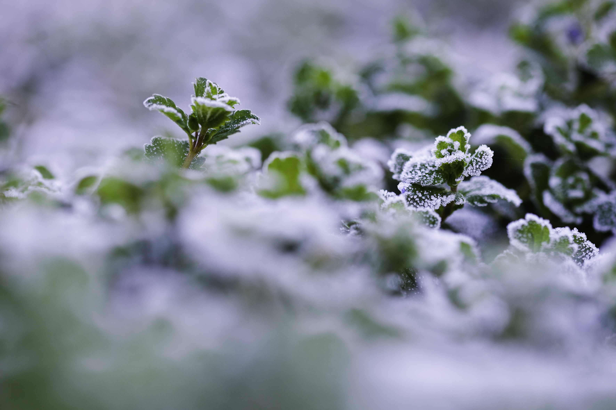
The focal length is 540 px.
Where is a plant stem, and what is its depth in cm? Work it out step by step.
Position in the image: (194, 148)
Edge pixels: (185, 169), (202, 128)
Size in the image = sqrt((202 - 185)^2 + (169 - 128)^2) = 44 px
Actual size ≈ 1.1 cm
Distance = focal length * actual size / size in the image = 540 * 1.1 / 44 = 13.5 cm
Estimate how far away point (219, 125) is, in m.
0.13
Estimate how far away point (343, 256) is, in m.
0.11
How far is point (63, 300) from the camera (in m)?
0.09
